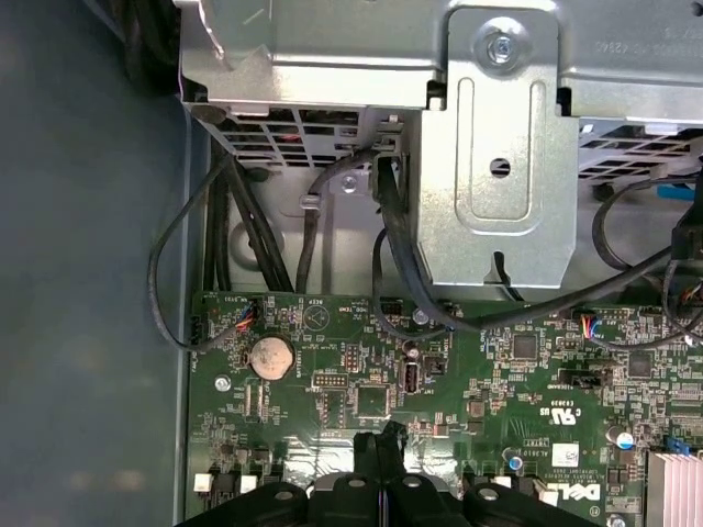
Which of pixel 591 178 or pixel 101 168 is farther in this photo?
pixel 591 178

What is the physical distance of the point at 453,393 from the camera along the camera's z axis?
0.213 m

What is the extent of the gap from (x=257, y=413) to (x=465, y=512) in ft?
0.424

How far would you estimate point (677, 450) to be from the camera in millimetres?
208

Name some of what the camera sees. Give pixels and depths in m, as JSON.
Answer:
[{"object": "metal drive cage", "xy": [500, 144], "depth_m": 0.131}]

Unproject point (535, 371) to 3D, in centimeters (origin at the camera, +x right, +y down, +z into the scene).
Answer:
(9.2, 5.1, 21.4)

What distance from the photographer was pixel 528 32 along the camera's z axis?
0.429 feet

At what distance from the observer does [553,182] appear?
0.131 meters

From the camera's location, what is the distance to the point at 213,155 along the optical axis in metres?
0.211

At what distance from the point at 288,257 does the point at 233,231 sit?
0.032 meters

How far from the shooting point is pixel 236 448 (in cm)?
21.1

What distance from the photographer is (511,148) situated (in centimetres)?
13.1

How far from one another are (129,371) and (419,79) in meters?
0.141

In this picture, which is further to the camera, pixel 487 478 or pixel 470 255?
pixel 487 478

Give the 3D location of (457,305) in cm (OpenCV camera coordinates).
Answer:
(5.3, 1.8, 21.4)

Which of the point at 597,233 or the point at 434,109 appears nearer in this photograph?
the point at 434,109

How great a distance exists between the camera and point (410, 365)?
20.0 centimetres

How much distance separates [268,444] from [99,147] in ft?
0.493
